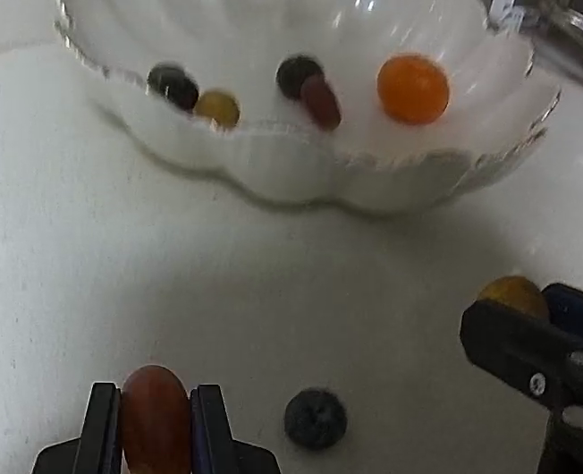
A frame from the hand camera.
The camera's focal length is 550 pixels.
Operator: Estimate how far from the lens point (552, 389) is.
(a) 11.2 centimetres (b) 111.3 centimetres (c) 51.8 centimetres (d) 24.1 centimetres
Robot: (a)
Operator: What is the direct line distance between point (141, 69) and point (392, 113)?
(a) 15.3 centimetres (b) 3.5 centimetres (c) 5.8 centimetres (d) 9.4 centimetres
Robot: (a)
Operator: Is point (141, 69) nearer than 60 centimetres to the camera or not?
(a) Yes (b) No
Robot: (a)
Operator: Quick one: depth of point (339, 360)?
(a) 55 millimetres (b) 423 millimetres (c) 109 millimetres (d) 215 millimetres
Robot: (d)
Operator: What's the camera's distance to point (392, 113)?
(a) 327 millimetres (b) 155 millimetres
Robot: (a)
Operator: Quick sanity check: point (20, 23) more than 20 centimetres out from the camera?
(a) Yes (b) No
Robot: (a)
